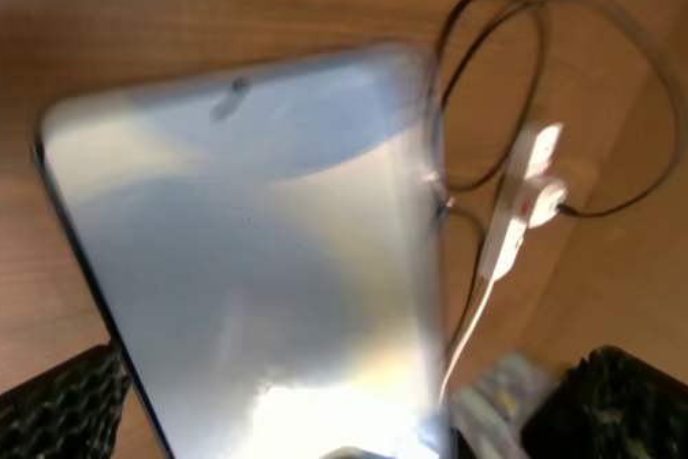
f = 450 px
1. The distance from the gripper fingertips to the phone located at (238, 180) is what? Measure in inches. Roughly is fine. Digits only.
2
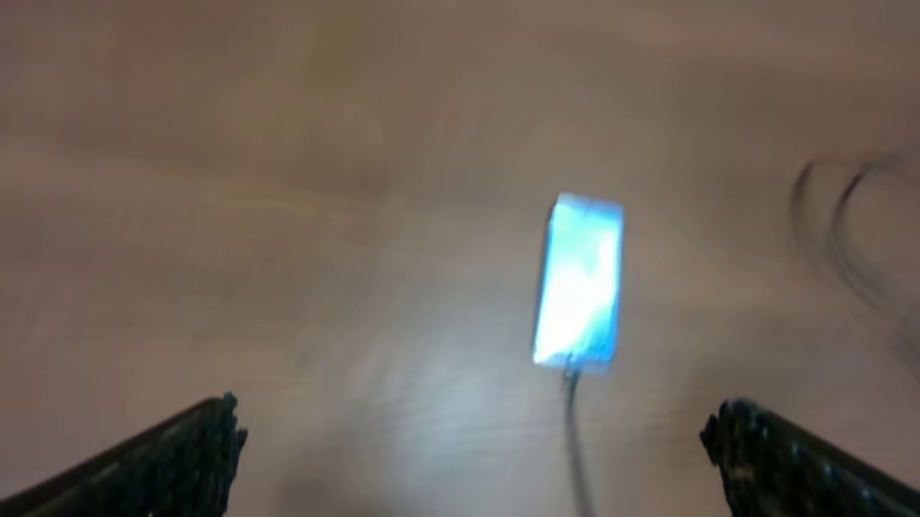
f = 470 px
2. The distance from the gripper fingertips to the phone located at (580, 292) is what? Measure in inches. Roughly is fine. Digits only.
15
